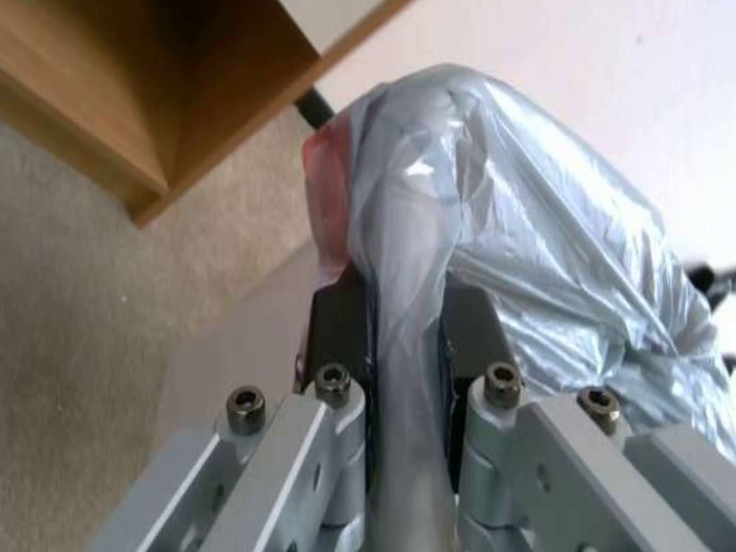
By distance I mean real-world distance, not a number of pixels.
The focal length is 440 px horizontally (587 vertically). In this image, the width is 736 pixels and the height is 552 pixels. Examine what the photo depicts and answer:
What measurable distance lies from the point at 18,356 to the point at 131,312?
10.9 centimetres

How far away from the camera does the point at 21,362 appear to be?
1.158 feet

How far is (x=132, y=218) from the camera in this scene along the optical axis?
0.47 metres

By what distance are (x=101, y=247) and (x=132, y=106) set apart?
0.11 meters

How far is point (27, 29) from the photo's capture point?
358mm

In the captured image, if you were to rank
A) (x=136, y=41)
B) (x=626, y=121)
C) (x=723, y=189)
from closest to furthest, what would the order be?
(x=136, y=41), (x=626, y=121), (x=723, y=189)

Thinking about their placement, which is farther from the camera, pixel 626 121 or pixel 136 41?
pixel 626 121

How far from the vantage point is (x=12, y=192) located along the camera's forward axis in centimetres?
37.7

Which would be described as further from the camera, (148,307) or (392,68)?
(392,68)

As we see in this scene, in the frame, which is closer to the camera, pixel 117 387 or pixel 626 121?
pixel 117 387

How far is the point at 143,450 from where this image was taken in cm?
42.6

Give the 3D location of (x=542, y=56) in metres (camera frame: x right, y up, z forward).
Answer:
(0.321, 0.303, 0.810)

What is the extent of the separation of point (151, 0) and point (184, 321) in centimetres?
28.1

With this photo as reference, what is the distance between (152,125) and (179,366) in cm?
19.9

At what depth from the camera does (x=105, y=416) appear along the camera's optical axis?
0.40 m

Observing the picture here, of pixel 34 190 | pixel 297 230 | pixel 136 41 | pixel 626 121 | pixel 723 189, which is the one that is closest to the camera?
pixel 34 190

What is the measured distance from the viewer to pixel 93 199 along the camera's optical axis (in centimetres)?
44.0

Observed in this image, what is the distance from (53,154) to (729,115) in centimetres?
122.1

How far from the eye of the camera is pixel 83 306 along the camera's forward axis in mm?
407

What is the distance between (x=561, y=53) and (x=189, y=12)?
64.2cm

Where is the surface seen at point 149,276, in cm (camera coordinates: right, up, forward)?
(-24.4, -0.1, 47.7)

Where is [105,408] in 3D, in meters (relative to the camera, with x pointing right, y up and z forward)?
(-0.250, -0.095, 0.405)

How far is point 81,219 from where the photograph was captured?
0.43 m
